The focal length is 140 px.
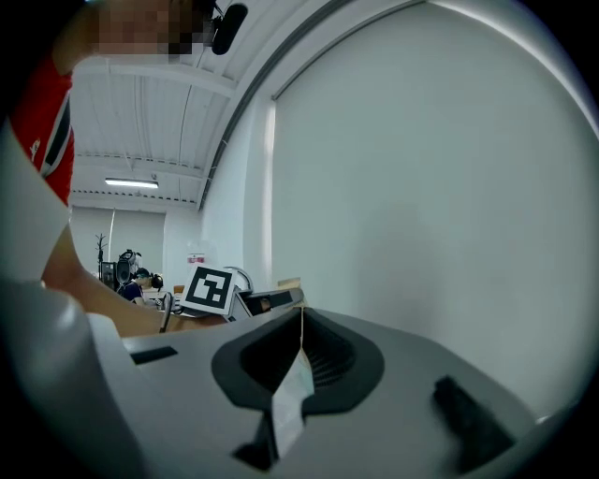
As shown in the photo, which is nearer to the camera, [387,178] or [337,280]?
[387,178]

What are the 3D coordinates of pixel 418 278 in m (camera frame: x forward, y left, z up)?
(0.290, -0.295, -0.101)

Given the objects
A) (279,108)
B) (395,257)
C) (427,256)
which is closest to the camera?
(427,256)

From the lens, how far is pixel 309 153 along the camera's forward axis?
0.62 metres

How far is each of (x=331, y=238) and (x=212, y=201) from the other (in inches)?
80.15

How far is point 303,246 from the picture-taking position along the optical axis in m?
0.60

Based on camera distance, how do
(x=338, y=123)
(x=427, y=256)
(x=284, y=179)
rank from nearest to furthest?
(x=427, y=256), (x=338, y=123), (x=284, y=179)

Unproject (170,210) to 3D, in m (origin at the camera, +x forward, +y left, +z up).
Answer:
(3.194, 3.801, 0.797)

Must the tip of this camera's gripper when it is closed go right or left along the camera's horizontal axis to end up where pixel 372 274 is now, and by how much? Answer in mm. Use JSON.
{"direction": "right", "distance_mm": 215}

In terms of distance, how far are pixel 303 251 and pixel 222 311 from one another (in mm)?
472

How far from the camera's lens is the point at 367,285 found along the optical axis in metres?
0.39

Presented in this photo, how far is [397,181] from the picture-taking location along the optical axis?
34.4cm

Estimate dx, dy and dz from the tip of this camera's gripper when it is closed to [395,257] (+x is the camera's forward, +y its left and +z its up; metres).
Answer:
(0.234, -0.260, 0.001)

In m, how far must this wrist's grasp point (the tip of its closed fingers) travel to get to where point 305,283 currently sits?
0.50

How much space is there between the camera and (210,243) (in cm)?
149.1

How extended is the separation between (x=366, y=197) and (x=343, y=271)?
0.25m

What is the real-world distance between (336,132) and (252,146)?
580 mm

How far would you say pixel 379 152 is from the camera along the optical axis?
380 mm

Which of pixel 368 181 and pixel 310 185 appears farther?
pixel 310 185

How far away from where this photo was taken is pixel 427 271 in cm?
27.7

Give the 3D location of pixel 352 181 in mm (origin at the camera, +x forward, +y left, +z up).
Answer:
(452, -174, 198)

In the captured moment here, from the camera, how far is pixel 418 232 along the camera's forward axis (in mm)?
300

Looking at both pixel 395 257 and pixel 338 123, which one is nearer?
pixel 395 257

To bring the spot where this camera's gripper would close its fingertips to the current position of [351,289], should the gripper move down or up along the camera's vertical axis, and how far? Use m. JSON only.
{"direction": "down", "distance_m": 0.113}

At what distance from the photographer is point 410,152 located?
311mm

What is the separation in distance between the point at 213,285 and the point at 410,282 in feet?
1.38

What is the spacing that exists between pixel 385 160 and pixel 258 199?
2.194 feet
